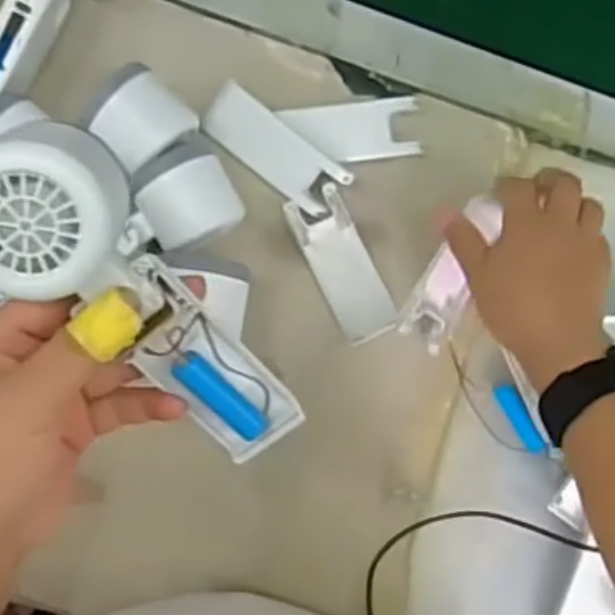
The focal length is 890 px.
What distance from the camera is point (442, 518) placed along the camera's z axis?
58.6 cm

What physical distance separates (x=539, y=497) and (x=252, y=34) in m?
0.362

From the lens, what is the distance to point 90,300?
34.5 centimetres

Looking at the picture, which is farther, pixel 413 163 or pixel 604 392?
pixel 413 163

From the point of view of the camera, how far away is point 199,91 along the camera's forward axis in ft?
1.956

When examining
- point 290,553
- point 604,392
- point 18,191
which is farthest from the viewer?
point 290,553

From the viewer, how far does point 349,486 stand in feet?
1.938

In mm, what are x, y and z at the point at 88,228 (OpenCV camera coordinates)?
(-78, -28, 323)

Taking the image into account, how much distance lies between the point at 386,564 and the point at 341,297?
0.180 meters

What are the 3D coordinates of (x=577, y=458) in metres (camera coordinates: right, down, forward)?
(0.142, 0.079, 0.457)

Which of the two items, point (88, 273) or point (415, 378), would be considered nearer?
point (88, 273)

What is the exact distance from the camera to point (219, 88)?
1.957 feet

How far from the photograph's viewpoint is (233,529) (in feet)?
1.939

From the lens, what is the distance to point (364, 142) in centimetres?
60.1

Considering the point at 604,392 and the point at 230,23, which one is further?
the point at 230,23

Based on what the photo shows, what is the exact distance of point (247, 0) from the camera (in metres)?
0.607

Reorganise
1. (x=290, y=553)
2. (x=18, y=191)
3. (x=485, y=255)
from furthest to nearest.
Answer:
(x=290, y=553) > (x=485, y=255) > (x=18, y=191)

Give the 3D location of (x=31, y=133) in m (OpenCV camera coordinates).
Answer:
(-0.104, -0.066, 0.346)

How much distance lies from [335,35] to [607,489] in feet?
1.137

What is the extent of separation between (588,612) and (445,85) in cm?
36.6

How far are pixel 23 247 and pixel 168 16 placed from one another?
1.071 ft

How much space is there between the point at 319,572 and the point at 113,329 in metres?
0.311

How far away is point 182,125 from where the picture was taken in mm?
565
